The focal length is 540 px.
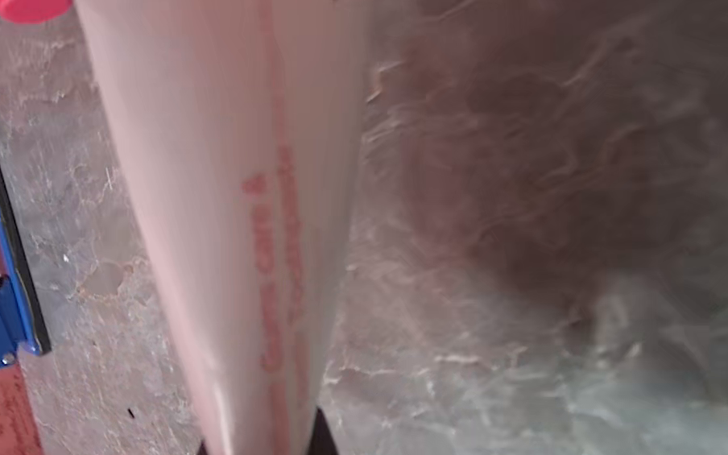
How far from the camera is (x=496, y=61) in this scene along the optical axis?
0.107 meters

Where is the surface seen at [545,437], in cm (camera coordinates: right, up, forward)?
(3.6, -4.0, 13.2)

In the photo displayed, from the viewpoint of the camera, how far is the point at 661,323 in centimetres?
10.9

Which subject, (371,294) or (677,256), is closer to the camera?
(677,256)

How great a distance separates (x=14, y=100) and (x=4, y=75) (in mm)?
16

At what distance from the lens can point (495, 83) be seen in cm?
10.9

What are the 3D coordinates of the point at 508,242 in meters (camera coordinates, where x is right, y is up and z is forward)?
(0.028, -0.002, 0.121)

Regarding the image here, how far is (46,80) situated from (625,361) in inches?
9.79

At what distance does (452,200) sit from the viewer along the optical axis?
12.4cm

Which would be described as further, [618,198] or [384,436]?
[384,436]

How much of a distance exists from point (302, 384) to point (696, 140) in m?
0.071

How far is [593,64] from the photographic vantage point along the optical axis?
0.322ft

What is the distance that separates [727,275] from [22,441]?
1.827ft

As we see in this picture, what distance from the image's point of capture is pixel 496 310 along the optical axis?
128 millimetres

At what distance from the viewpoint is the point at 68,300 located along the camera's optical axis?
29.9 centimetres

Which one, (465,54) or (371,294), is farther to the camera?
(371,294)

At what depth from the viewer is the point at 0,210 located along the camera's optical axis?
1.036 ft

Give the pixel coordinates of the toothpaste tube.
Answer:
(217, 26)
